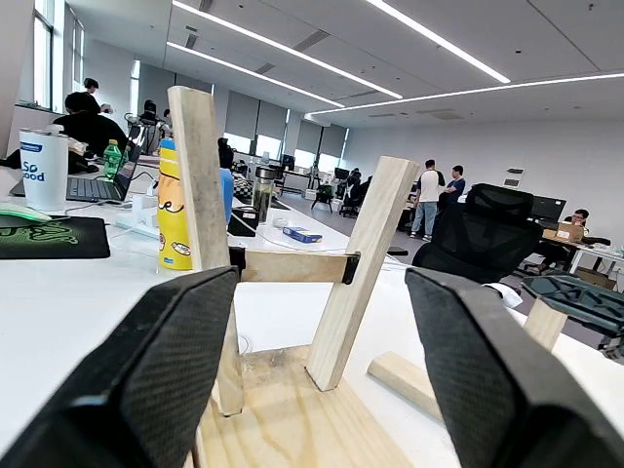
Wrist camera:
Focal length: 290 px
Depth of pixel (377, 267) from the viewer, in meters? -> I'd say 0.264 meters.
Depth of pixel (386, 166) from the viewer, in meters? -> I'd say 0.263 meters.
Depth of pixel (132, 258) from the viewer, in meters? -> I'd say 0.524 meters.
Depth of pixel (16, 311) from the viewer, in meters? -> I'd say 0.320 meters.
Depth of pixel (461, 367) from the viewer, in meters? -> I'd say 0.067 meters.
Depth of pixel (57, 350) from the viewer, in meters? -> I'd say 0.279 meters.
